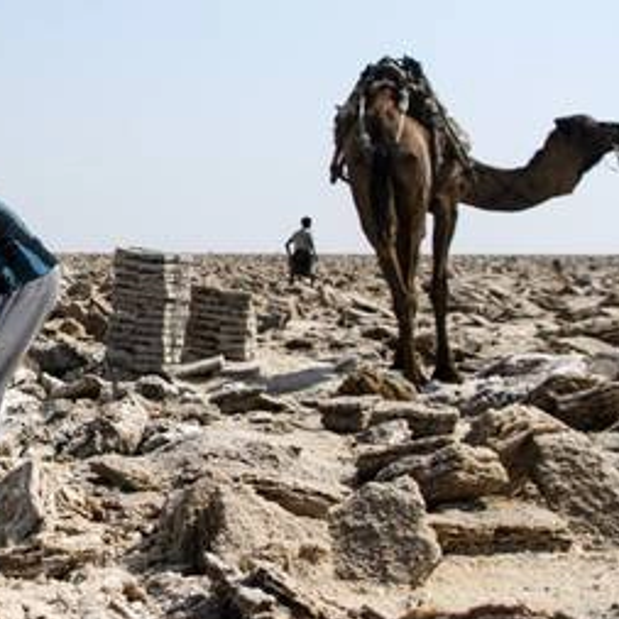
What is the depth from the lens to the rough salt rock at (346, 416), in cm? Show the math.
Edges: (317, 410), (372, 410)
Physical span across the line of sight ~ 33.6 cm
Span in the image = 372 - 317 = 55 px
Focal length ~ 1330 px
Distance = focal length * physical span / span in the image = 1330 * 33.6 / 55 = 812.5 cm
